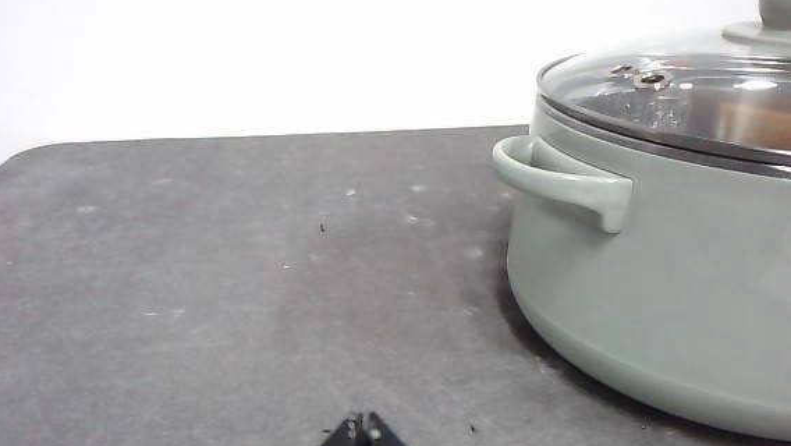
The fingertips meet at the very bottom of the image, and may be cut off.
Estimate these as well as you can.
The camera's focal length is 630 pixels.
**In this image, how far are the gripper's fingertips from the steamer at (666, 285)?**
187 mm.

